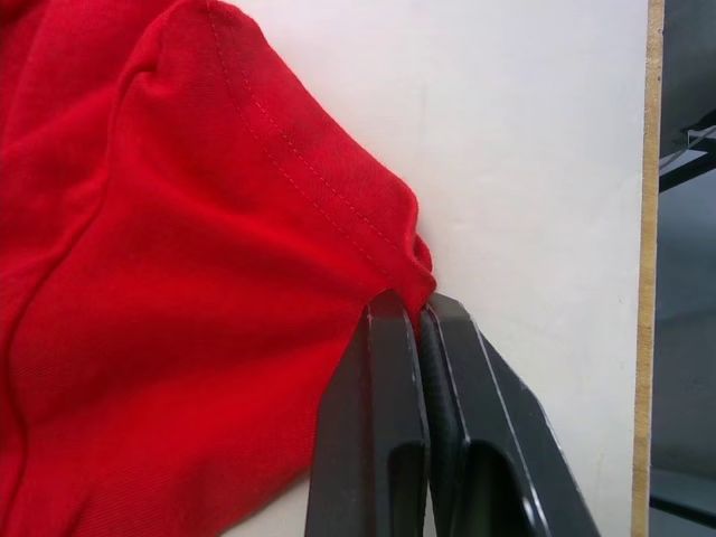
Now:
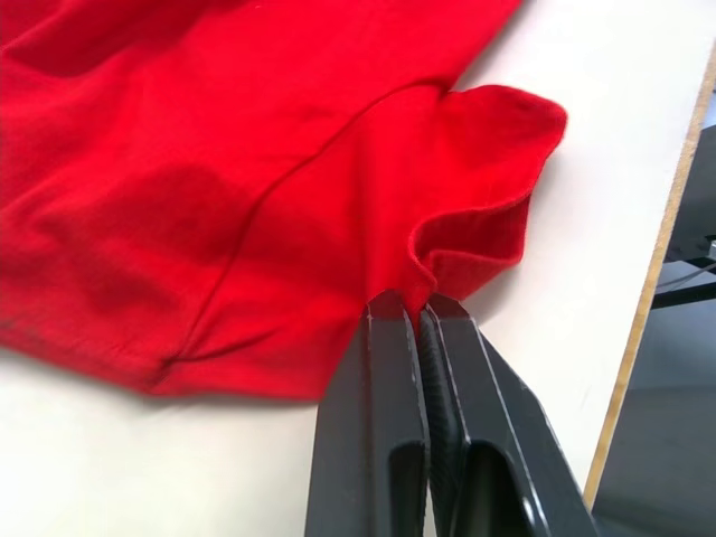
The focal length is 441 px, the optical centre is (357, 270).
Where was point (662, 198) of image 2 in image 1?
[633, 143]
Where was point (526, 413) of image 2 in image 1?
on the gripper
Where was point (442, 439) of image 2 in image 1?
on the gripper
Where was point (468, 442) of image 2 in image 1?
on the gripper
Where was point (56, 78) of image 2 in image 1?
out of view
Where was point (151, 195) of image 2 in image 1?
out of view
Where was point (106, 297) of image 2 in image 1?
out of view
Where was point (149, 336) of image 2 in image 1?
out of view
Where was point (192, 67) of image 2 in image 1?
out of view
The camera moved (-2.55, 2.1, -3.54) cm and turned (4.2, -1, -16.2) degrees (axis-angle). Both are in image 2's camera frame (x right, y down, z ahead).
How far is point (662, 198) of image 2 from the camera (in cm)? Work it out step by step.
Match in image 1: (633, 143)
Lens distortion: small
Corrected for the turn = (633, 143) rotated by (-4.2, 1, 16.2) degrees = (661, 258)
Disparity in y = 258 - 198 = 60 px
Pixels from centre = 258 - 270 = -12 px
Depth = (focal length · move down - pixels from centre · move ahead) / disparity = (441 · 2.1 - (-12) · (-3.54)) / 60 = (926.1 - 42.48) / 60 = 883.62 / 60 = 14.7 cm
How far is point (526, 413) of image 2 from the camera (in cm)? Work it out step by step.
Match in image 1: it moves with the camera, so can't triangulate
Estimated depth ≈ 6.1 cm
